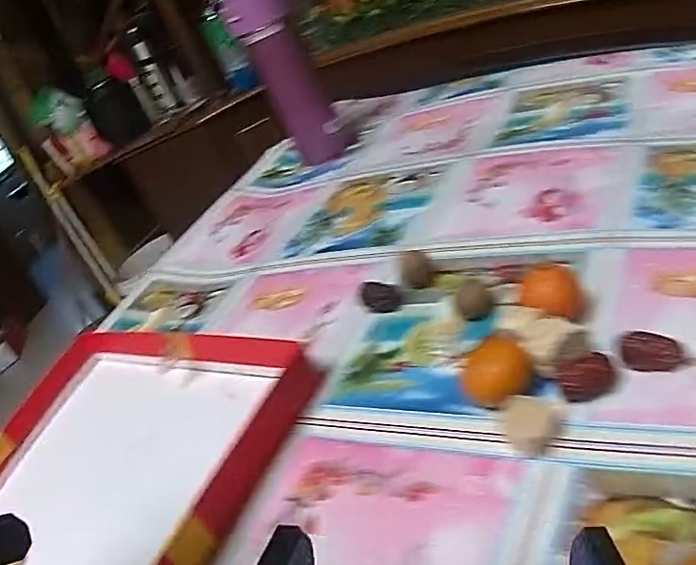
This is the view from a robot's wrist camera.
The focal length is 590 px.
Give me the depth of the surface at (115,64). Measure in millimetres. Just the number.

1896

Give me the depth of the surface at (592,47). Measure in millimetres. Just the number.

1152

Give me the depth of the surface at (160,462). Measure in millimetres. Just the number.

326

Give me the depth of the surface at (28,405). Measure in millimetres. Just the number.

421

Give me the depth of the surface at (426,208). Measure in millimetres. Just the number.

452

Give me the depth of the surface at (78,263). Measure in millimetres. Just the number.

2326

